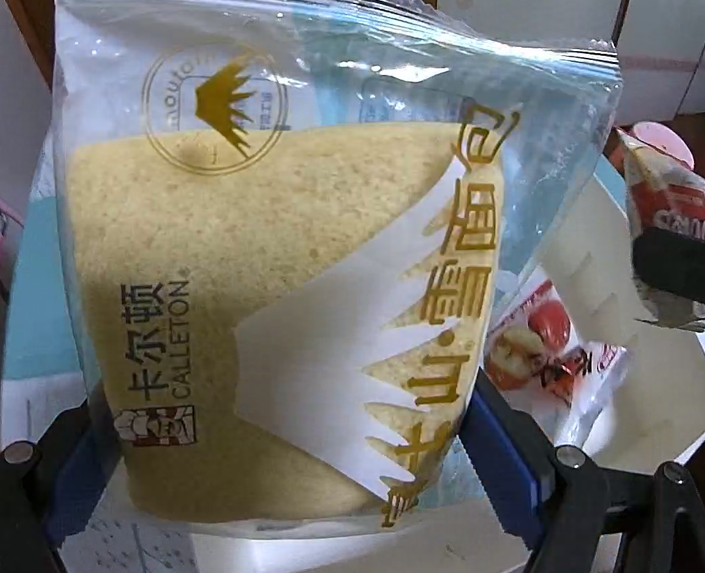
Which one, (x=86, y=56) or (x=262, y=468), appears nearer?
(x=86, y=56)

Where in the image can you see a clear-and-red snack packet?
[545, 345]

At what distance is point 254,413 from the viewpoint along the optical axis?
8.1cm

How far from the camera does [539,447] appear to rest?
78 mm

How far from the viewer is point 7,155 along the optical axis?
0.931 meters

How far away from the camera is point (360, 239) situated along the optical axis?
7.5cm

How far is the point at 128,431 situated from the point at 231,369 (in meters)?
0.028

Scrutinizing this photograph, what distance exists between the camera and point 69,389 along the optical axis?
0.903ft

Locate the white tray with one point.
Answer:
(654, 373)

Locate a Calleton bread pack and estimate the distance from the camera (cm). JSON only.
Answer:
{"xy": [293, 229], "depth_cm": 7.2}

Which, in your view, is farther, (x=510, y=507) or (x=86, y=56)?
(x=510, y=507)

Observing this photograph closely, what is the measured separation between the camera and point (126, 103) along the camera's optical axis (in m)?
0.059

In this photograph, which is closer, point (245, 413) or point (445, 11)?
point (245, 413)

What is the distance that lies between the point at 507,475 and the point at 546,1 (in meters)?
1.280

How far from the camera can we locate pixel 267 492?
88mm

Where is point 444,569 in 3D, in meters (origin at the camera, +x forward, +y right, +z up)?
(0.195, 0.058, -0.160)

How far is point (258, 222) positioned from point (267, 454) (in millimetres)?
50

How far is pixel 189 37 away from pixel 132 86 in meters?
0.013

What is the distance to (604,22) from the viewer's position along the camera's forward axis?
979mm

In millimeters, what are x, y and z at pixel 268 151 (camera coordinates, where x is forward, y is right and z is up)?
(67, -14, 23)
